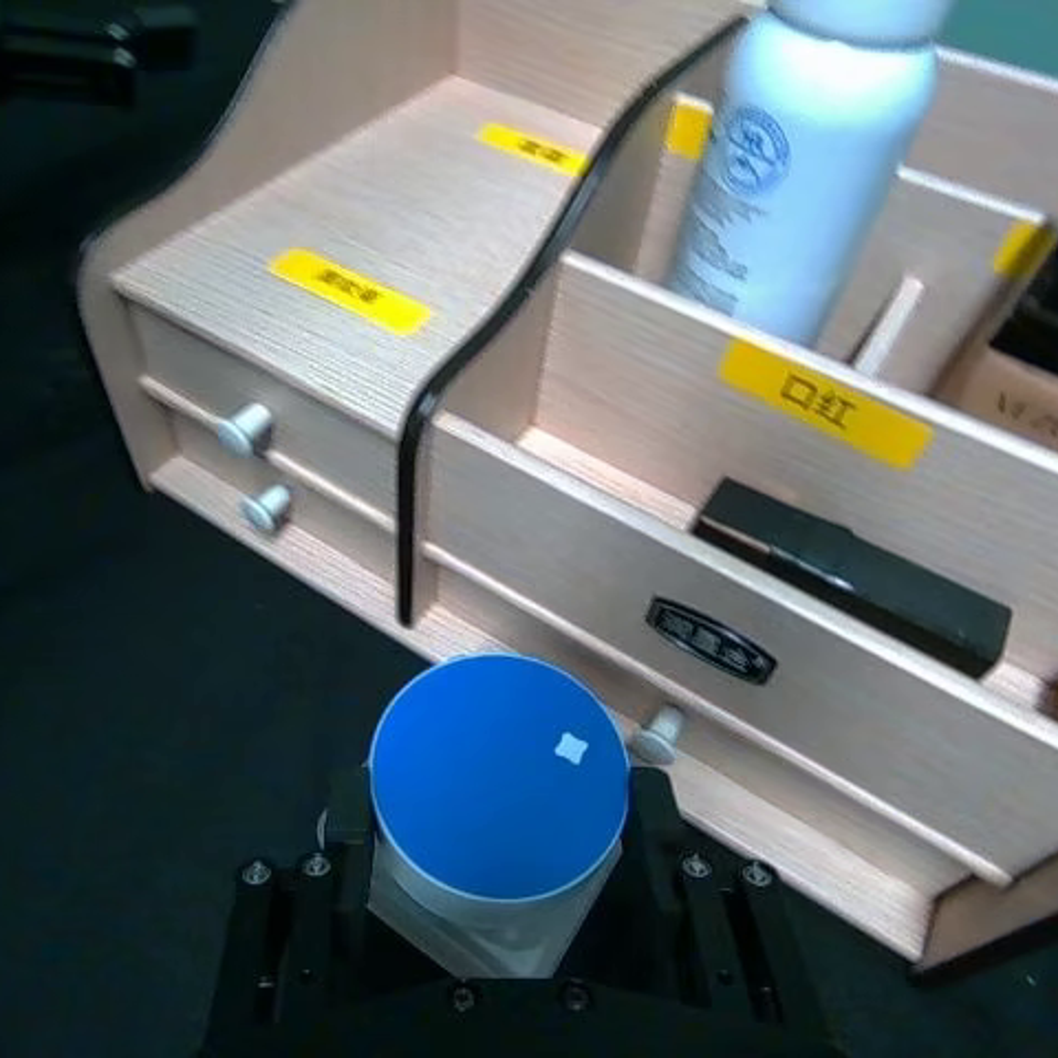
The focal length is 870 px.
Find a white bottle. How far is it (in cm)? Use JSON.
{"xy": [829, 78], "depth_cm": 17.2}
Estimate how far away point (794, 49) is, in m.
0.173
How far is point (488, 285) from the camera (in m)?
0.249
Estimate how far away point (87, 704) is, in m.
0.247
